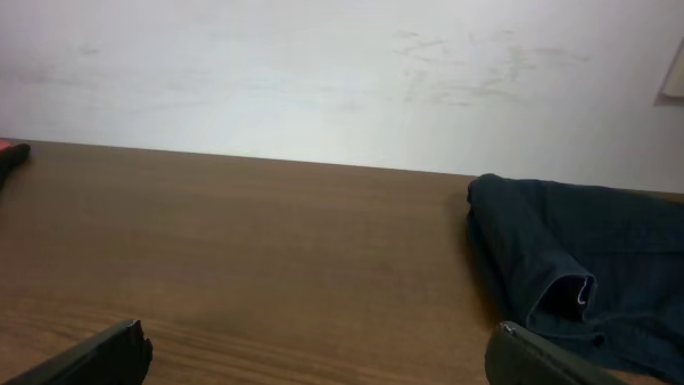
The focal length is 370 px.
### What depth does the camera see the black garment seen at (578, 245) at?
around 14.0 inches

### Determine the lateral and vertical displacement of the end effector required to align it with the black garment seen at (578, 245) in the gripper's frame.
right 10.0 inches, then down 4.5 inches

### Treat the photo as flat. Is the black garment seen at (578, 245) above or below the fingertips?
above

